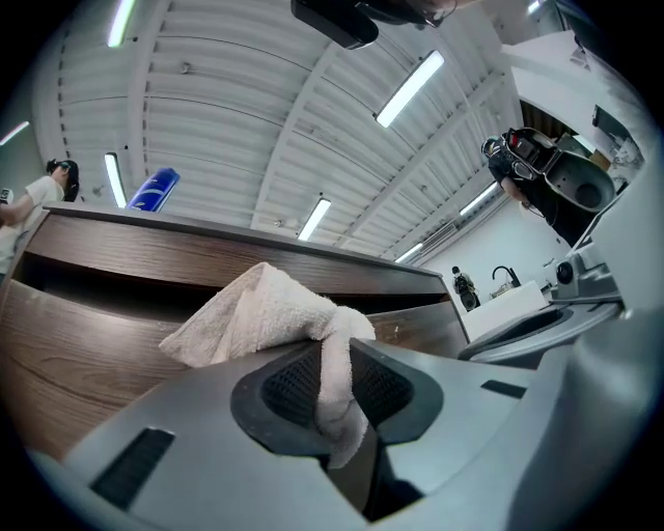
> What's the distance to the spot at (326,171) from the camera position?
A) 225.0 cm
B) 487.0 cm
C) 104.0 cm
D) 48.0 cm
A
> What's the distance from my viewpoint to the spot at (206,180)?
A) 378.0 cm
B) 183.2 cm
B
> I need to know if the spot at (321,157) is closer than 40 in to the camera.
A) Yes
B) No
B
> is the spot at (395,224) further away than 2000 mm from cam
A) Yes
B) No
A
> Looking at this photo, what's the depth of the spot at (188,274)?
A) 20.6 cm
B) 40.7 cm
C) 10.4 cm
C
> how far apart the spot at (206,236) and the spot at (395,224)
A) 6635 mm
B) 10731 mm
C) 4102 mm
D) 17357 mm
C
